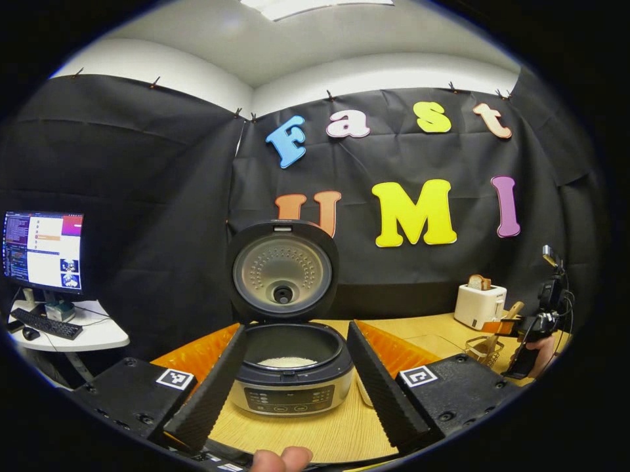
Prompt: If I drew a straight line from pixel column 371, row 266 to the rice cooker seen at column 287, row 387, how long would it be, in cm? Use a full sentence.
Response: The distance from pixel column 371, row 266 to the rice cooker seen at column 287, row 387 is 65.5 centimeters.

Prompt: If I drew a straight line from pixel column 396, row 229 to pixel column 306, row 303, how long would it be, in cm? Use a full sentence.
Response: The distance from pixel column 396, row 229 to pixel column 306, row 303 is 52.0 centimeters.

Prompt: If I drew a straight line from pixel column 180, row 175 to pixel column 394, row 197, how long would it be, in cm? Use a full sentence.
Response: The distance from pixel column 180, row 175 to pixel column 394, row 197 is 95.7 centimeters.

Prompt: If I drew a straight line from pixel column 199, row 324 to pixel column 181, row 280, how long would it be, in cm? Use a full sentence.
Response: The distance from pixel column 199, row 324 to pixel column 181, row 280 is 26.8 centimeters.

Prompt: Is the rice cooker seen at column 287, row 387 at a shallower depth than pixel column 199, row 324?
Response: Yep

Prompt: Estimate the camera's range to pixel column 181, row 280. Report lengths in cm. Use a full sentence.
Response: In this image, the depth of pixel column 181, row 280 is roughly 78.7 centimeters.

